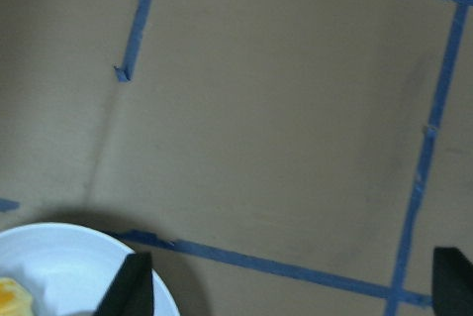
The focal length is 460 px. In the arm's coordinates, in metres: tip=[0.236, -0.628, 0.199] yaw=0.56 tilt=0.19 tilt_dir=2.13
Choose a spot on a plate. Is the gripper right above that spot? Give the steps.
Plate: at (67, 263)
Spot straight below the gripper: (272, 187)
Gap right in the picture ≈ -0.161 m
Gap up in the picture ≈ -0.055 m
Picture right, in the arm's axes = (cos(yaw), sin(yaw)) = (cos(0.56), sin(0.56)) = (0.847, 0.531)
Picture up, in the arm's axes = (-sin(yaw), cos(yaw)) = (-0.531, 0.847)
Move = gap right · picture right + gap up · picture up = -0.161 · (0.847, 0.531) + (-0.055) · (-0.531, 0.847) = (-0.107, -0.132) m
Target = tip + move = (0.236, -0.628) + (-0.107, -0.132) = (0.129, -0.760) m
Length of the move = √((-0.107)² + (-0.132)²) = 0.170 m
Lined up (within 0.02 m)? 0.170 ≥ 0.02, so no
